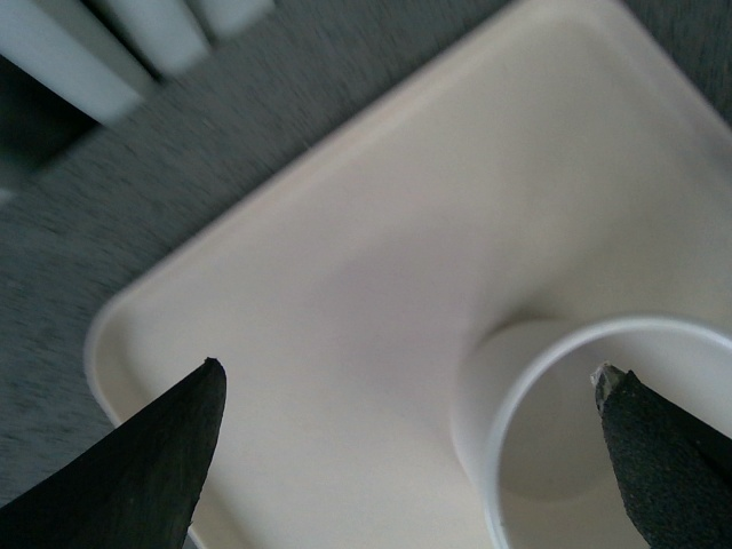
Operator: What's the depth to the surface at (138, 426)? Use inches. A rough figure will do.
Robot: 3 in
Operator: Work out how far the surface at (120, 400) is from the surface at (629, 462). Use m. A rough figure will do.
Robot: 0.24 m
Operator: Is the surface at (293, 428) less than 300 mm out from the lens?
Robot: Yes
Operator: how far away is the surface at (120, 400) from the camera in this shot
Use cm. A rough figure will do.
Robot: 24 cm
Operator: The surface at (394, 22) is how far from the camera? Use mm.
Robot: 275 mm
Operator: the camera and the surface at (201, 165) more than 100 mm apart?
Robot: Yes
